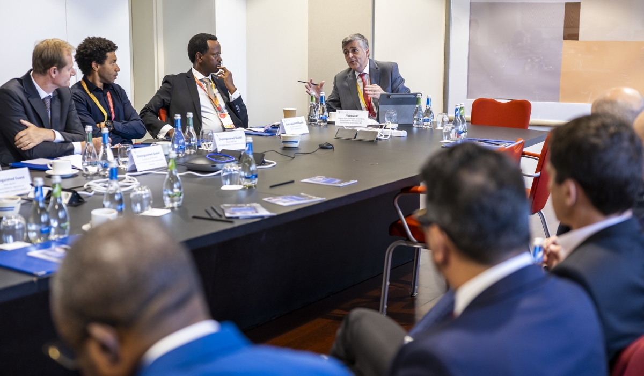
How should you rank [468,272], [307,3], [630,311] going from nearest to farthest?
[468,272]
[630,311]
[307,3]

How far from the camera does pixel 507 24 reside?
6.47 metres

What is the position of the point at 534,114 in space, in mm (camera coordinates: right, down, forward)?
(2268, -781, 6441)

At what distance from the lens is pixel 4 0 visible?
4594 mm

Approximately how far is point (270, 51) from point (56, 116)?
414 cm

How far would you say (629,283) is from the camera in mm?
1290

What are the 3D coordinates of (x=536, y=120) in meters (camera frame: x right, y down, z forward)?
(2.28, -0.71, 6.40)

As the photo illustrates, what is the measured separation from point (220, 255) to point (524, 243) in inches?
73.8

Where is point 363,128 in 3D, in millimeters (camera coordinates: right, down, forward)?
(292, -416, 4238)

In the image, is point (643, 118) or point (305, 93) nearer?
point (643, 118)

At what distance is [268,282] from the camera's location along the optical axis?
3023 millimetres

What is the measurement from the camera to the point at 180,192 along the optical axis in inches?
83.7

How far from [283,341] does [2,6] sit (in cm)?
354

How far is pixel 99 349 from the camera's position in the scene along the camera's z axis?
28.5 inches

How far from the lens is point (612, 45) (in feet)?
19.8

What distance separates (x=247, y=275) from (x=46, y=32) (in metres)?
3.28

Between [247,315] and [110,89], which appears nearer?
[247,315]

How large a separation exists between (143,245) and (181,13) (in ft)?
22.5

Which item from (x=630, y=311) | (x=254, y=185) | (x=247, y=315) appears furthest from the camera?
(x=247, y=315)

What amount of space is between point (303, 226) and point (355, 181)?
2.24 feet

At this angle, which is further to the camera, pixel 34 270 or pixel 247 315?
pixel 247 315

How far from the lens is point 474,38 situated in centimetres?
666

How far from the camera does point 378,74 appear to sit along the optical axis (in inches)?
212
